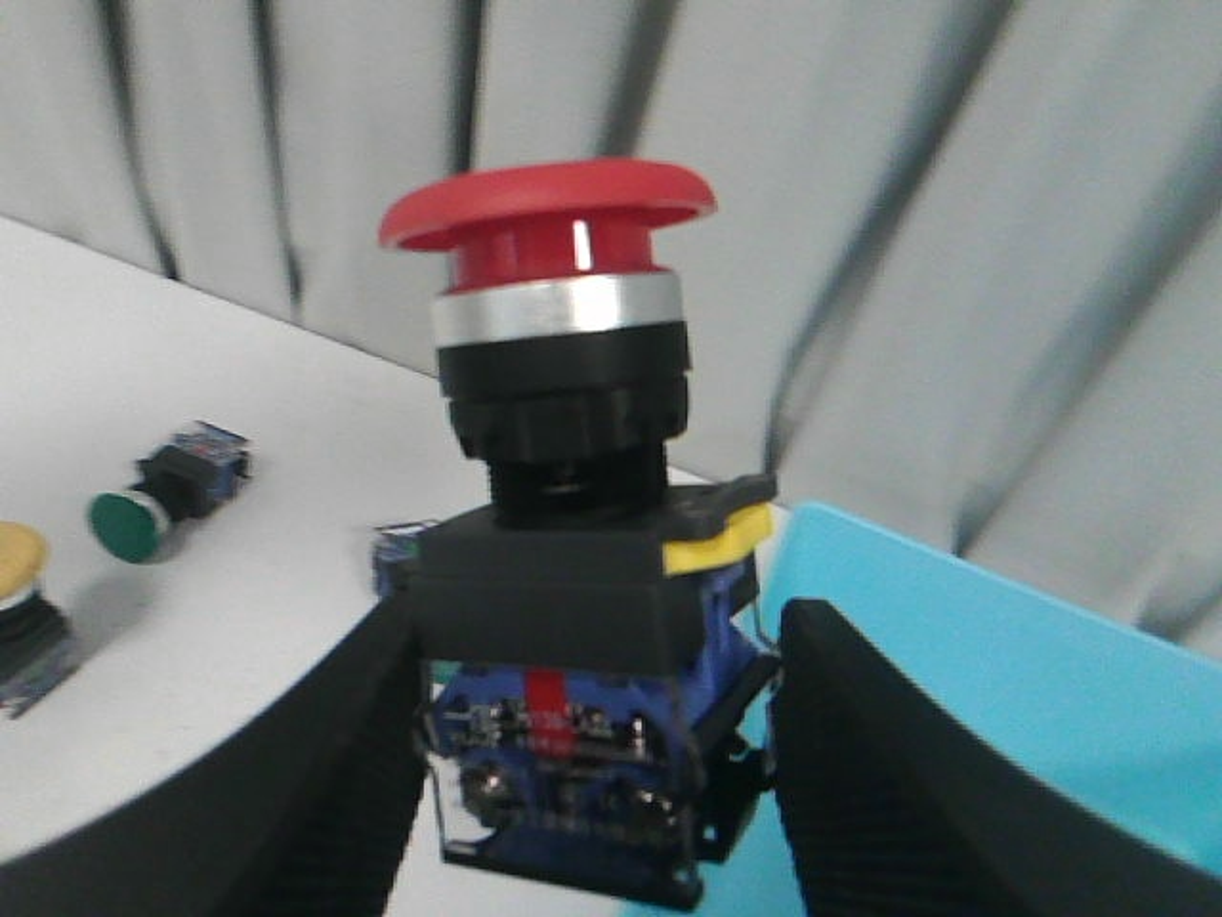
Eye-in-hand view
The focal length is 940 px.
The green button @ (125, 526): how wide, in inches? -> 1.4 inches
